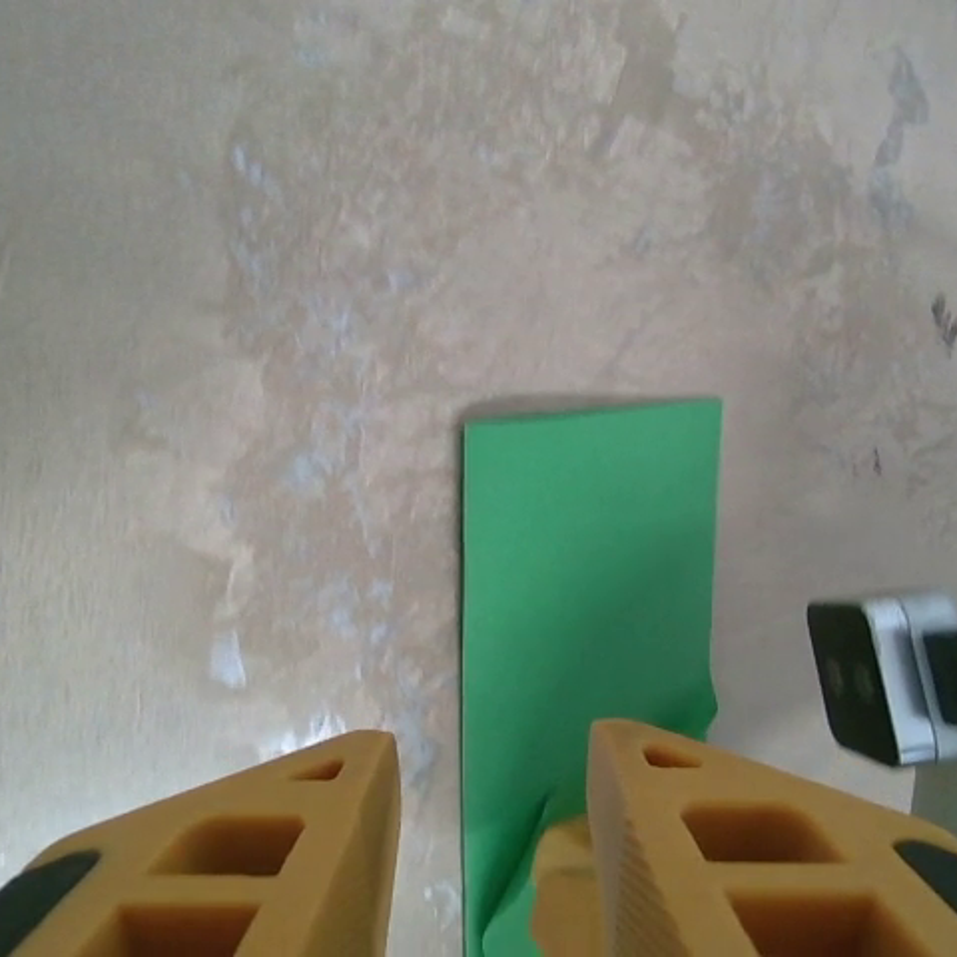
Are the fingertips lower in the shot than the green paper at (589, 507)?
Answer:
yes
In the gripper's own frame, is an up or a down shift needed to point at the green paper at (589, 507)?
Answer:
down
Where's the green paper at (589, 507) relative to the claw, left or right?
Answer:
right
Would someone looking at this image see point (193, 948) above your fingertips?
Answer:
no
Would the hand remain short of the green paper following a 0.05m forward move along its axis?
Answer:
yes
